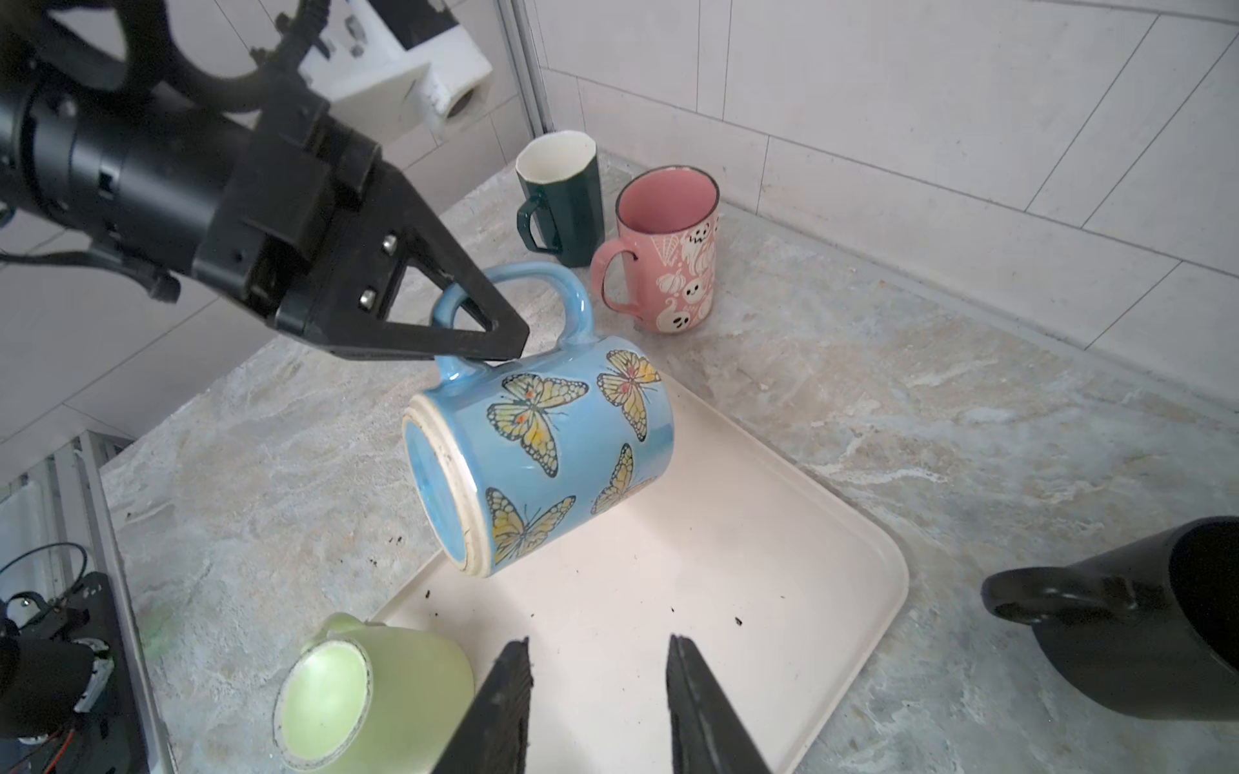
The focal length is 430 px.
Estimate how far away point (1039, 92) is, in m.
0.310
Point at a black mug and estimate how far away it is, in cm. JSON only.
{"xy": [1103, 622], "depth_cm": 22.5}
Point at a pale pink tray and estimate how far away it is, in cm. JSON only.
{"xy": [737, 560], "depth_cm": 32.7}
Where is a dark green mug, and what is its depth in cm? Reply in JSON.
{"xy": [557, 162], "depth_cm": 47.8}
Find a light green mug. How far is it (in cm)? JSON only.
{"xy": [376, 691], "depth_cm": 23.3}
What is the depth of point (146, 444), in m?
0.505
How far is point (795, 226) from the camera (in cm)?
51.6
